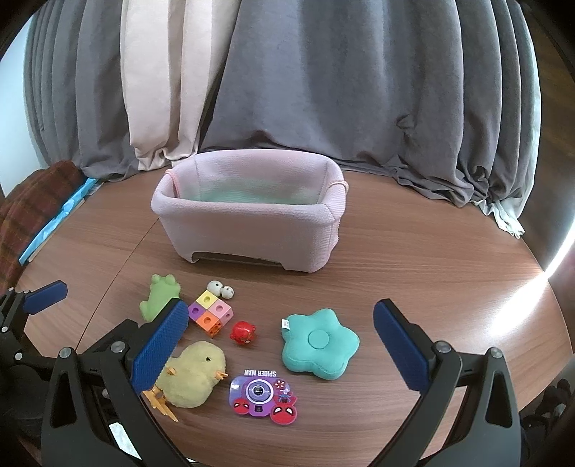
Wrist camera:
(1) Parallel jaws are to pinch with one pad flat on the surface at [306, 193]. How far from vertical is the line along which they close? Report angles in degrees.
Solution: 77
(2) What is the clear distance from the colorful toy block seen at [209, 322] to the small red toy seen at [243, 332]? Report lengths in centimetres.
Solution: 2.2
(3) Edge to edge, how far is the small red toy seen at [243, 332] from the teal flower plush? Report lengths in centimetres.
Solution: 2.8
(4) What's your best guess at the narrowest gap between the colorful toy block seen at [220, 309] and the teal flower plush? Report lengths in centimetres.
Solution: 6.0
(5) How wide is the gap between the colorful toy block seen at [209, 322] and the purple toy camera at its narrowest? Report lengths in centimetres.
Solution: 5.8
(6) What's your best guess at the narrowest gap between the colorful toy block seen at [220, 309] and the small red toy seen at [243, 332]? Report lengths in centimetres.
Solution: 2.4
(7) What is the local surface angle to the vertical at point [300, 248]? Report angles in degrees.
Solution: 8
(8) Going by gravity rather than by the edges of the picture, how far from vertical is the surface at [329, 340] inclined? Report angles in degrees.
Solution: 89
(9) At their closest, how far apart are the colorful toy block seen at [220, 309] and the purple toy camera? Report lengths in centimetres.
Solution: 6.5
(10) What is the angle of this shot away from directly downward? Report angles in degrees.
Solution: 50
